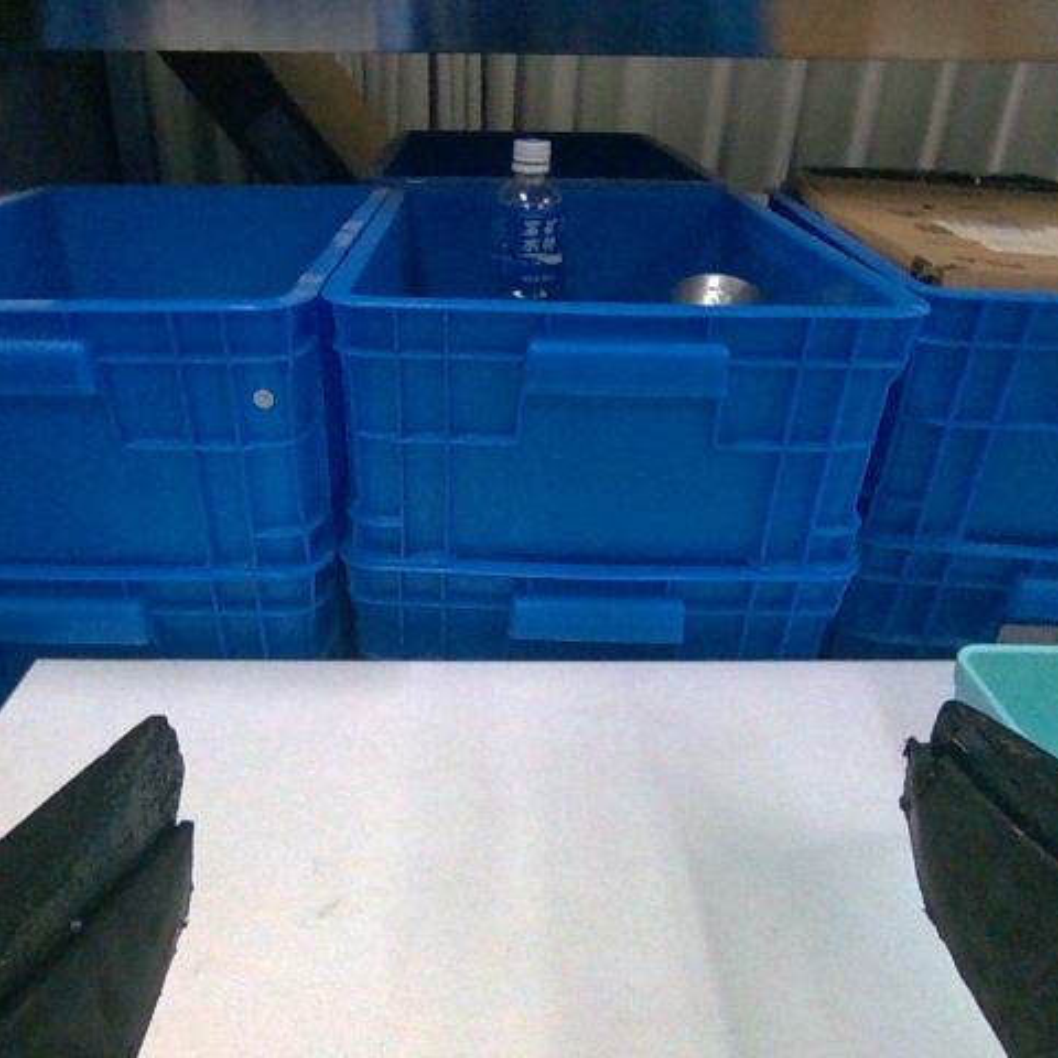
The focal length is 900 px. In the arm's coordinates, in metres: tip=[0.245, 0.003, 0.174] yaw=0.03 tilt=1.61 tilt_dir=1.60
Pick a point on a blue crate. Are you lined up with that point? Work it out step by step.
Blue crate: at (611, 424)
Spot straight below the gripper: below the picture
Offset right in the picture ≈ 0.066 m
Offset up in the picture ≈ 0.382 m
Picture right, in the arm's axes = (cos(yaw), sin(yaw)) = (cos(0.03), sin(0.03)) = (1.000, 0.030)
Picture up, in the arm's axes = (-sin(yaw), cos(yaw)) = (-0.030, 1.000)
Move = offset right * picture right + offset up * picture up = 0.066 * (1.000, 0.030) + 0.382 * (-0.030, 1.000) = (0.055, 0.384) m
Target = tip + move = (0.245, 0.003) + (0.055, 0.384) = (0.300, 0.387) m
Distance to move = sqrt(0.055^2 + 0.384^2) = 0.388 m
Lined up (within 0.02 m)? 0.388 >= 0.02, so no
